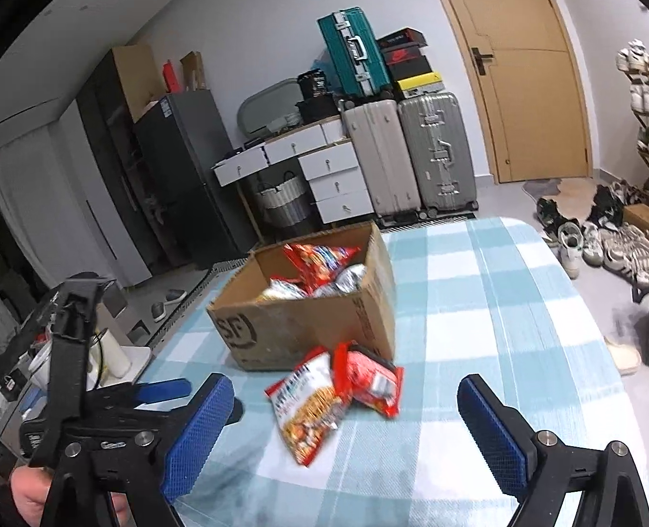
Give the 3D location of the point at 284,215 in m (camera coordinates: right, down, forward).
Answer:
(-0.340, -0.406, 2.439)

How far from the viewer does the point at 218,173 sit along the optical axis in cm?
237.5

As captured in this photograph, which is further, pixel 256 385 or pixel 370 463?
pixel 256 385

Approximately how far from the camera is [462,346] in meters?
0.30

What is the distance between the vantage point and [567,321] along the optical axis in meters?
0.26

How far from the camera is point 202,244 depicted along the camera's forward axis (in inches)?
107.59

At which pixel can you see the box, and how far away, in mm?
[303,322], 318 mm

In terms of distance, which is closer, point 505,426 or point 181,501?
point 505,426

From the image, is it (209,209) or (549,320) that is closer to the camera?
(549,320)

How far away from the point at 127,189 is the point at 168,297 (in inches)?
54.22

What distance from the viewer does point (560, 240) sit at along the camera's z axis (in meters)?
0.98

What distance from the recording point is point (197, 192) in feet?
7.92

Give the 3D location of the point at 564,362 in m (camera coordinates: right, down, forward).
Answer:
(0.254, 0.097, 0.219)

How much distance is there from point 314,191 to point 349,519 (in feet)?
7.43

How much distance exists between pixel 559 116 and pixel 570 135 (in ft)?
0.68

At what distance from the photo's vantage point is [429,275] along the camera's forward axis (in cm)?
45.3

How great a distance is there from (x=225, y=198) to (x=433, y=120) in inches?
72.94

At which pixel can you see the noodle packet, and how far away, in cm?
(307, 406), 25.5 cm

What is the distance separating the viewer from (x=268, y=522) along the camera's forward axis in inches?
7.37
